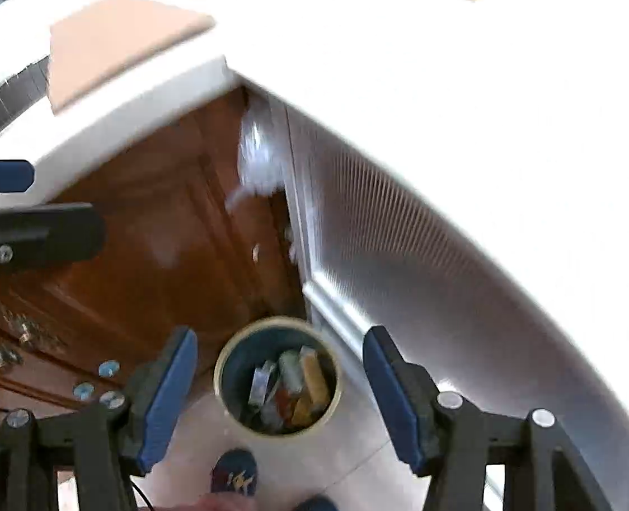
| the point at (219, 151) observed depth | 30.4 centimeters |
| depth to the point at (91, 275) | 29.9 centimeters |
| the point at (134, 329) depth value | 41.0 centimeters |
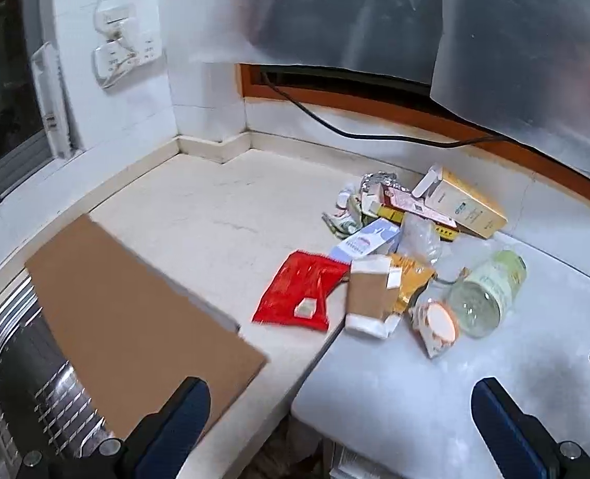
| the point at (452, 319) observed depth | 29.3 centimeters |
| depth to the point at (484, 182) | 41.3 centimeters |
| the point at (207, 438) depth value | 23.5 centimeters |
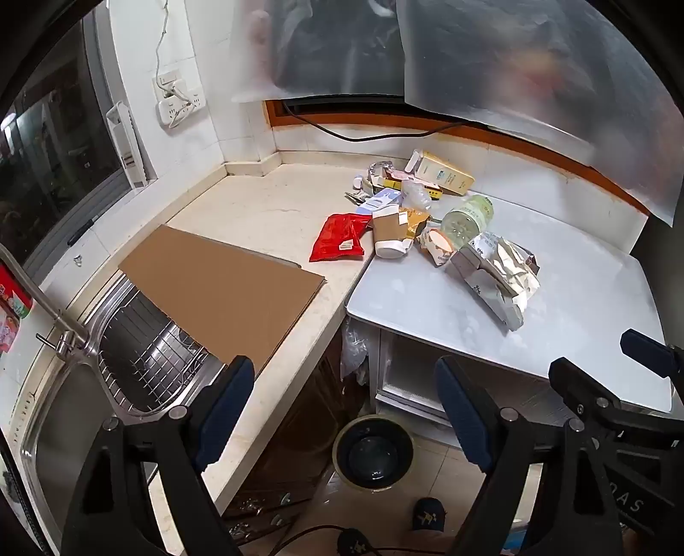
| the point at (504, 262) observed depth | 26.5 centimeters |
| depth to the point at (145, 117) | 40.0 centimeters |
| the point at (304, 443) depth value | 44.3 centimeters |
